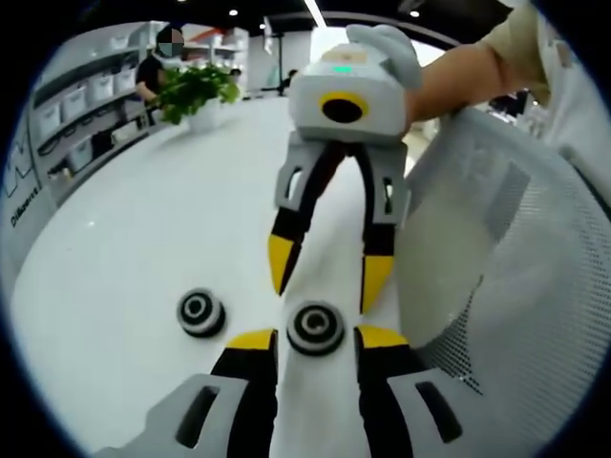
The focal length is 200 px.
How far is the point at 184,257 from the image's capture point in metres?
0.199

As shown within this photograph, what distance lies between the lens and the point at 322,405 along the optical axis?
4.18 inches

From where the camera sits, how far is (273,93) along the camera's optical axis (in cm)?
167.2

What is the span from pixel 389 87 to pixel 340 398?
196mm

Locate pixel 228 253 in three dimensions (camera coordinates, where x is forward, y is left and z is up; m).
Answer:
(0.206, 0.091, -0.021)

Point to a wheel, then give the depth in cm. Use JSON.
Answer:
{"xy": [201, 311], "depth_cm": 13.4}

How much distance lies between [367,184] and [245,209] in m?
0.178

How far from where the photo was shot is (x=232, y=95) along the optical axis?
57.2 centimetres

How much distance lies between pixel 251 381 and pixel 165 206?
0.320 metres

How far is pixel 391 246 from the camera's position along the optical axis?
13.4 centimetres

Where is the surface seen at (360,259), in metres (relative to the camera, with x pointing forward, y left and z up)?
(0.206, -0.050, -0.026)

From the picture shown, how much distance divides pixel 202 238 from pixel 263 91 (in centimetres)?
195.6

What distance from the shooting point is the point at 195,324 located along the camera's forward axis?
12.8cm

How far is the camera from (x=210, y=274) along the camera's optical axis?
18.5 centimetres

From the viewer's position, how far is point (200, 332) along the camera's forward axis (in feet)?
0.415

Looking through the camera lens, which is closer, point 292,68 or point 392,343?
point 392,343

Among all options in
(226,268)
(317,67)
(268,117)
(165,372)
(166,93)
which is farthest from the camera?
(268,117)

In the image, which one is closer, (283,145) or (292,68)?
(283,145)
